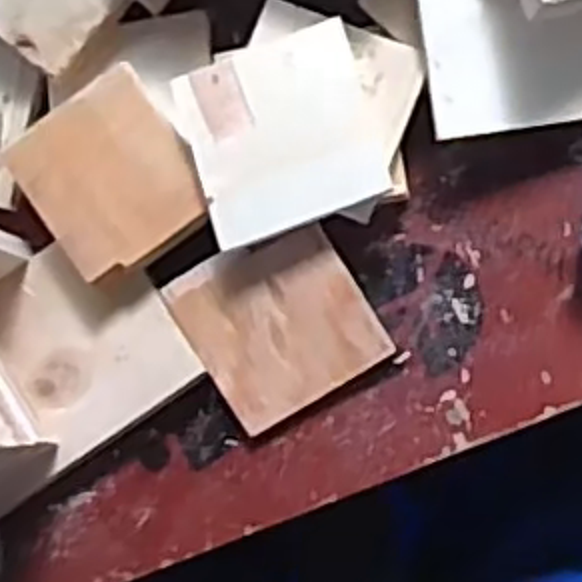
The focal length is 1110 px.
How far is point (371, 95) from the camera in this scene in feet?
1.82

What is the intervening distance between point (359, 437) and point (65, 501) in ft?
0.52

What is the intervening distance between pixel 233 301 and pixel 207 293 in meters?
0.01

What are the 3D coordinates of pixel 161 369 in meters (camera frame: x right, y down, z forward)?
(-0.066, 0.040, 0.570)

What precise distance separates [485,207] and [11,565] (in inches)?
12.10

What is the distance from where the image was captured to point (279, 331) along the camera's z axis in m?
0.56

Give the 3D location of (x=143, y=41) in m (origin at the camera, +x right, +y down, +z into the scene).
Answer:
(-0.077, -0.130, 0.591)

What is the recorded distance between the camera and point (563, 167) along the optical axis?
562 mm

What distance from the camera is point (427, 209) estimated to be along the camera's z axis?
57.3 cm

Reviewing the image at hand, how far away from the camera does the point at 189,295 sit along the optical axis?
22.36 inches

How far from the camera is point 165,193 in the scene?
55.7 centimetres

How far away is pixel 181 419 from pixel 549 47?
0.859ft

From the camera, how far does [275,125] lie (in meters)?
0.55

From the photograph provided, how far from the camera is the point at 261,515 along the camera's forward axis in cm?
56.9

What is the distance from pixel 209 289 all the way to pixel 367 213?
88 mm

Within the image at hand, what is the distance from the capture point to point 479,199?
57.0 cm

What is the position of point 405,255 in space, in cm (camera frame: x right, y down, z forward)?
(5.8, -1.8, 57.0)

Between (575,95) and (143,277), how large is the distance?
234 mm
